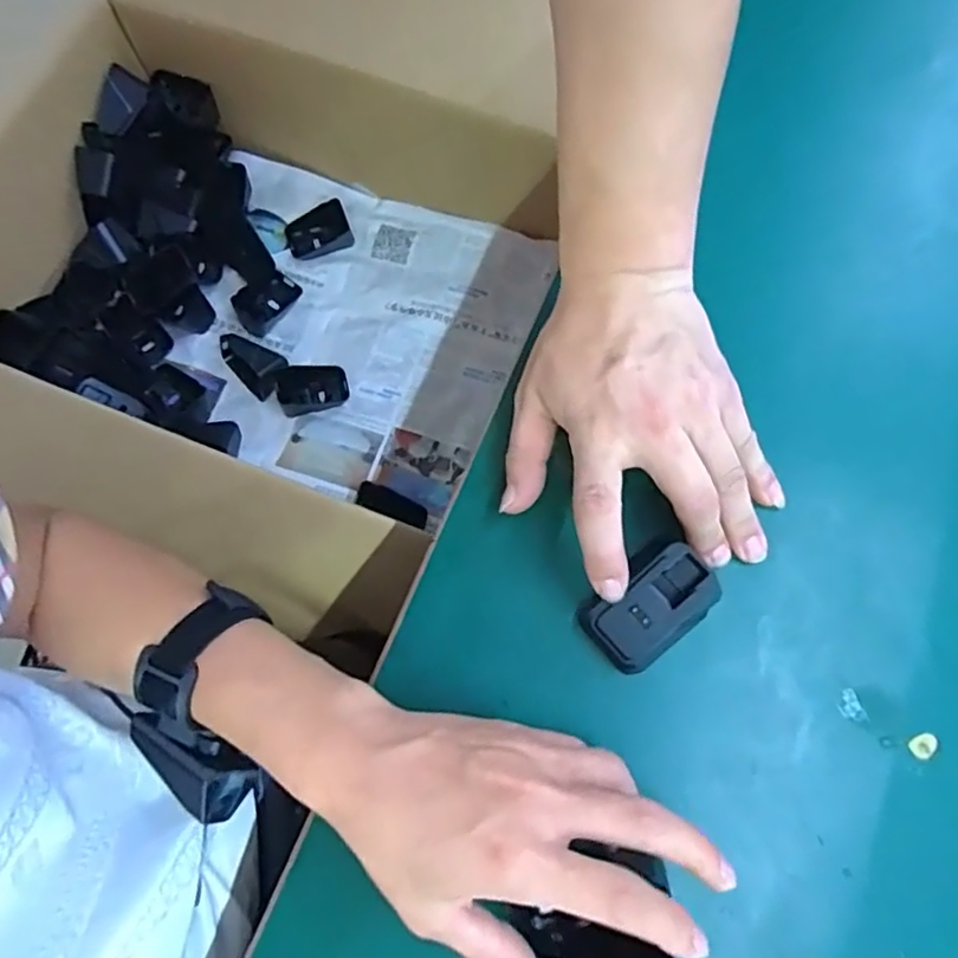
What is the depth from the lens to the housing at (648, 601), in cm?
33.6
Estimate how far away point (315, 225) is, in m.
0.695
